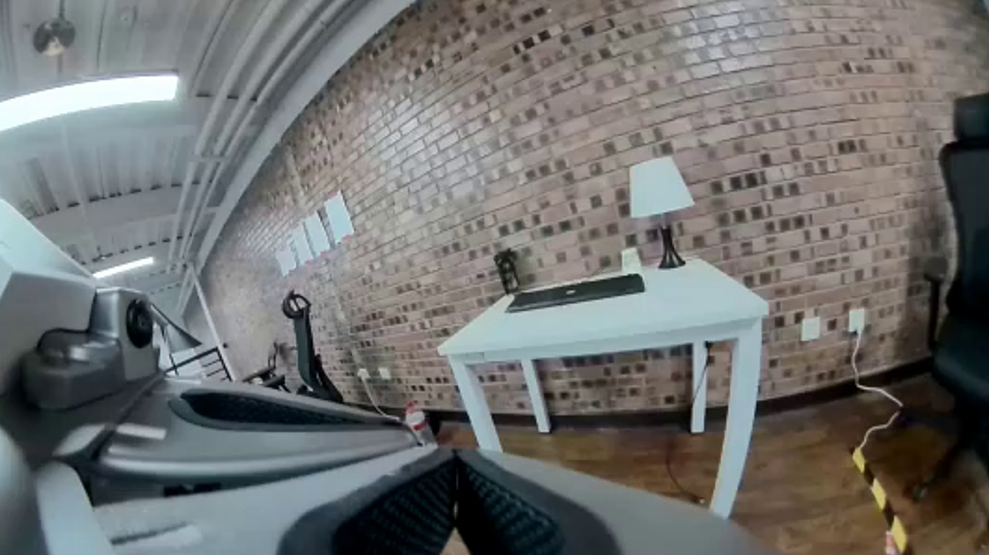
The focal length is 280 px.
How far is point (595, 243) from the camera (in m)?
1.056
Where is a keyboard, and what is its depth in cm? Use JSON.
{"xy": [576, 291], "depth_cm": 86.0}
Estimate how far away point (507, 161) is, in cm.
112.5
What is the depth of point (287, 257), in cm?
224.2
